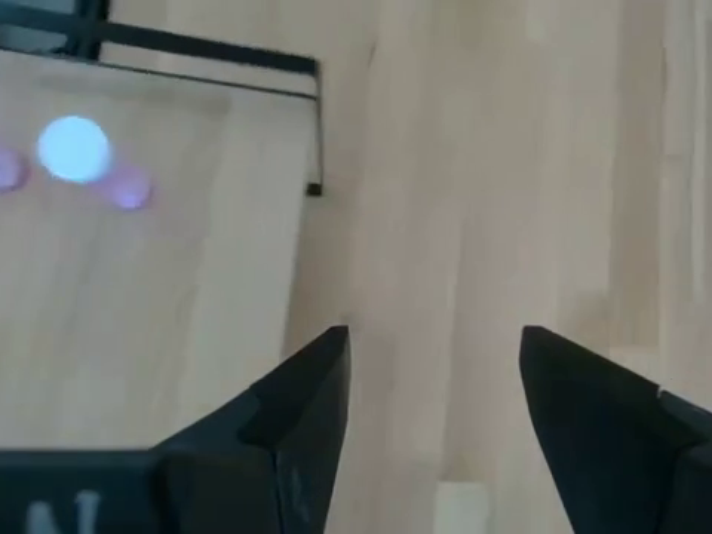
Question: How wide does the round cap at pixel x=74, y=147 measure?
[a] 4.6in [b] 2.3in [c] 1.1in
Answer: [c] 1.1in

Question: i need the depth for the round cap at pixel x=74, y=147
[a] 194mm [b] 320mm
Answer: [a] 194mm

